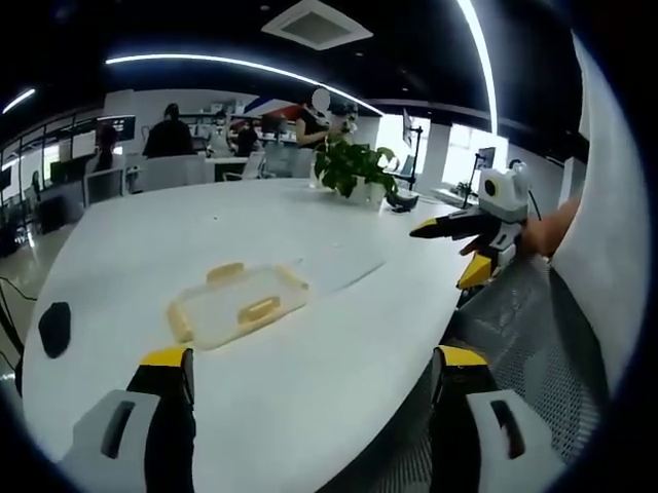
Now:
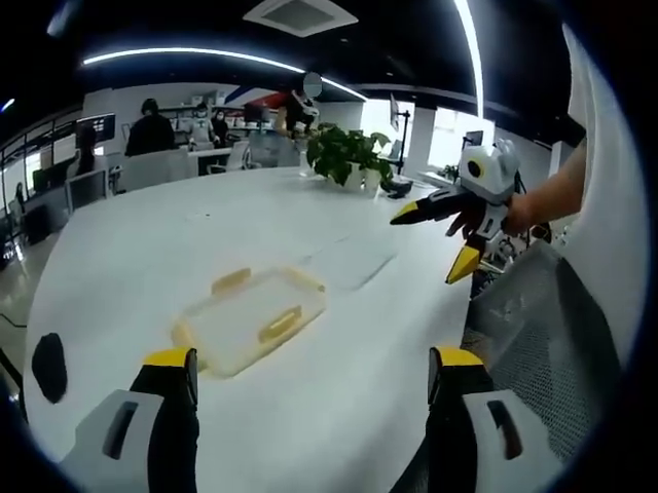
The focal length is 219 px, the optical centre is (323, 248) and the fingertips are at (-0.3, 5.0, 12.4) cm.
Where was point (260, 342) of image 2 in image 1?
[239, 322]
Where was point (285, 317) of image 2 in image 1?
[264, 303]
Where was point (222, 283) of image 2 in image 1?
[216, 274]
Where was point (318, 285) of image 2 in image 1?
[301, 282]
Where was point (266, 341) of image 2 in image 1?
[246, 322]
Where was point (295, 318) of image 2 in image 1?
[274, 306]
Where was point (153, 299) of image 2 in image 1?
[156, 284]
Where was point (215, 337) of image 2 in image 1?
[204, 317]
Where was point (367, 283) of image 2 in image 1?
[352, 285]
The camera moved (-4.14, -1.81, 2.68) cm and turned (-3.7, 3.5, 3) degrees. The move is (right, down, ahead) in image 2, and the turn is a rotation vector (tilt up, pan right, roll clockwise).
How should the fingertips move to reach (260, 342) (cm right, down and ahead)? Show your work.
In image 1: (239, 322)
Lens distortion: too large to triangulate
Depth by eye ~ 19.9 cm
Right of the camera ~ -6.4 cm
Down from the camera ~ 9.4 cm
From the fingertips = (right, down, depth) - fingertips = (-6.4, 9.4, 19.9) - (-0.3, 5.0, 12.4) = (-6.1, 4.4, 7.5) cm
Between the fingers? no
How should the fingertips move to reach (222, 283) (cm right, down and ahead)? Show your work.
In image 1: (216, 274)
Lens distortion: too large to triangulate
Depth by eye ~ 24.8 cm
Right of the camera ~ -12.5 cm
Down from the camera ~ 4.4 cm
From the fingertips = (right, down, depth) - fingertips = (-12.5, 4.4, 24.8) - (-0.3, 5.0, 12.4) = (-12.2, -0.6, 12.4) cm
Between the fingers? no
